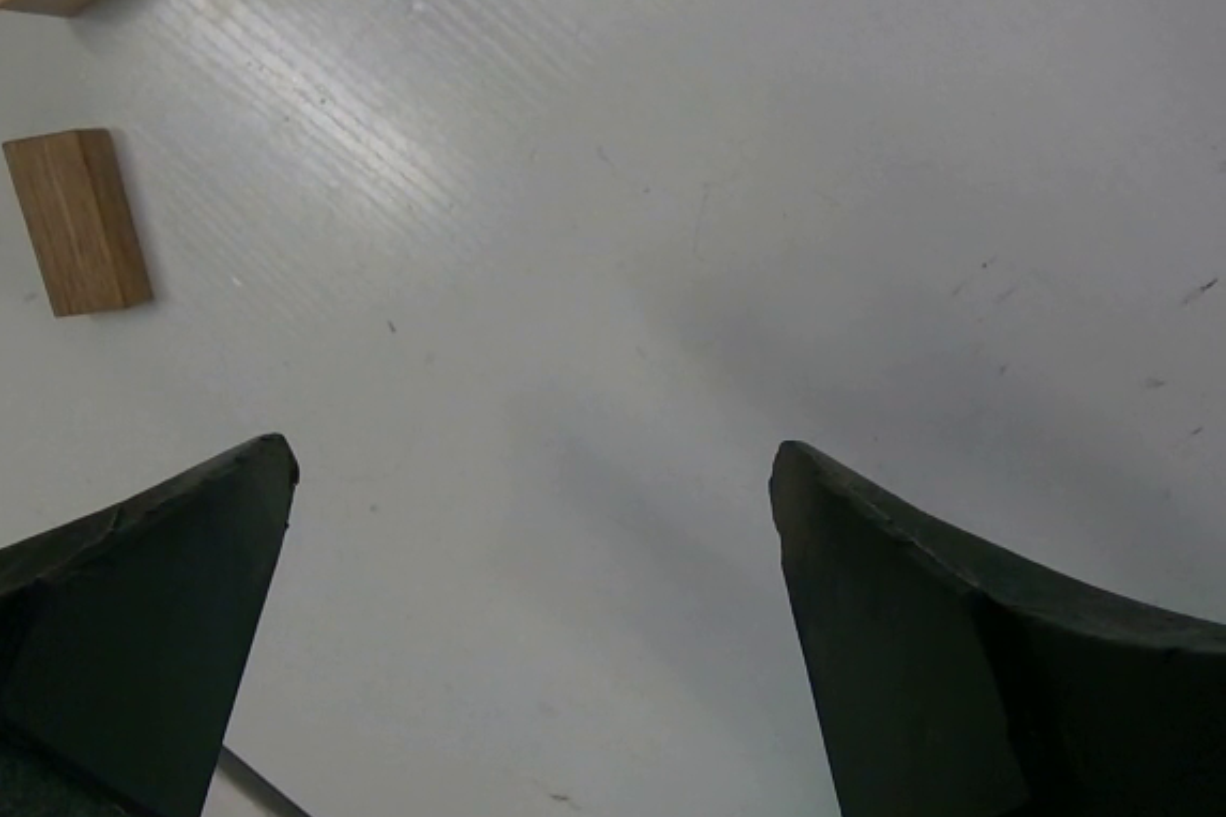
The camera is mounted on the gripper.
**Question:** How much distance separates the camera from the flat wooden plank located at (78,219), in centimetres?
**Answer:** The camera is 27.3 cm from the flat wooden plank located at (78,219).

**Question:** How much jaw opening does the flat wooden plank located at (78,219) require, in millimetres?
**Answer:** Looks like 33 mm.

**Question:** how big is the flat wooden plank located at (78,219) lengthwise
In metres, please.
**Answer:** I make the flat wooden plank located at (78,219) about 0.058 m.

